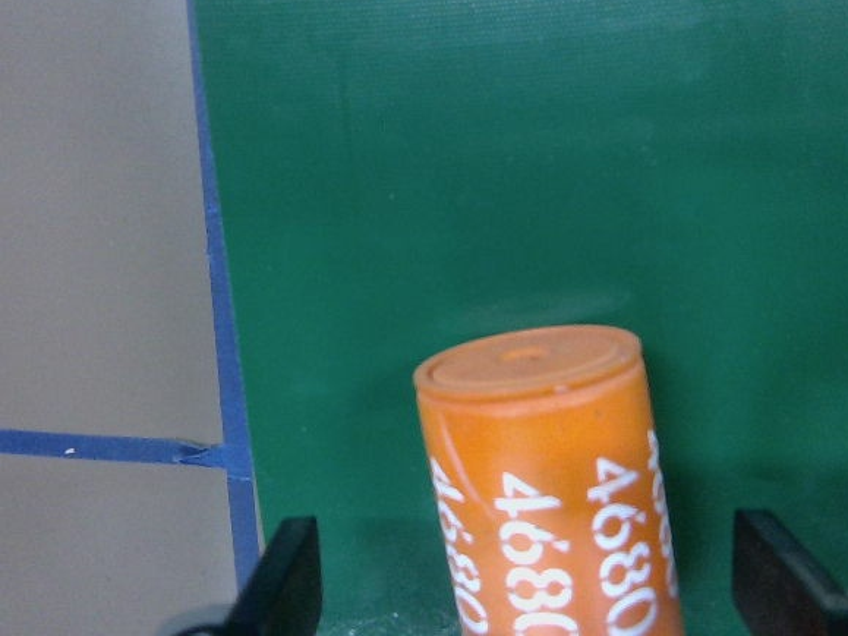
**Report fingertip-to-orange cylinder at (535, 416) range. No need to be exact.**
5 cm

